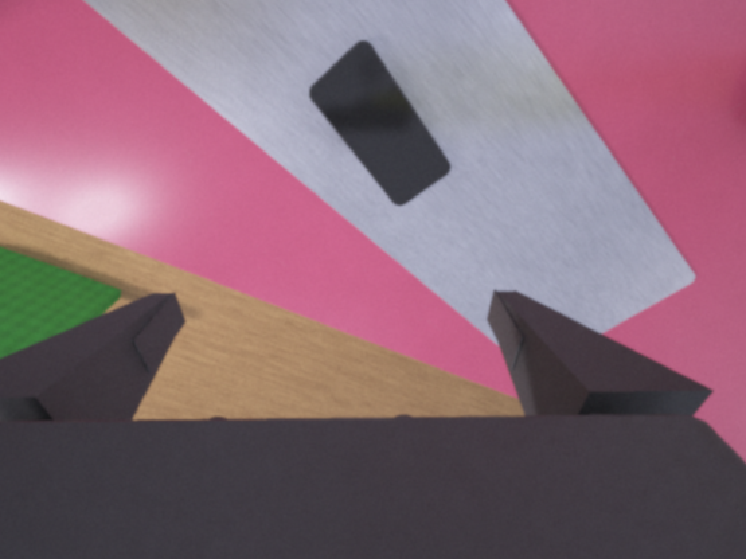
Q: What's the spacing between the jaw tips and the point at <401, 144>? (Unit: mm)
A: 225 mm
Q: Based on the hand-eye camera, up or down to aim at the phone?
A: up
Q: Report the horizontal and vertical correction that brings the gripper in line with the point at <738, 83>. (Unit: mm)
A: right by 346 mm and up by 61 mm
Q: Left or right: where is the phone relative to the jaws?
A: right
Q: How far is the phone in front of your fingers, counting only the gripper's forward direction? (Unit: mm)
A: 221 mm
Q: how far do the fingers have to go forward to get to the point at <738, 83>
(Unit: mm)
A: 226 mm
